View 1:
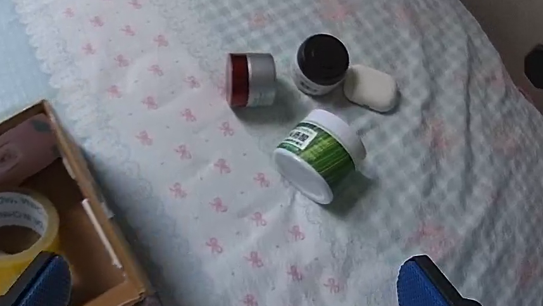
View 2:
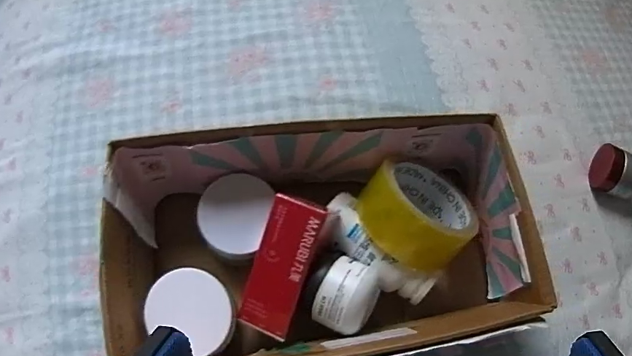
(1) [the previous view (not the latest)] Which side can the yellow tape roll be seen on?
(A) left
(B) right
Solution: A
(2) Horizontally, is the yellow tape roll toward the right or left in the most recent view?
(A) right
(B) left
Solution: A
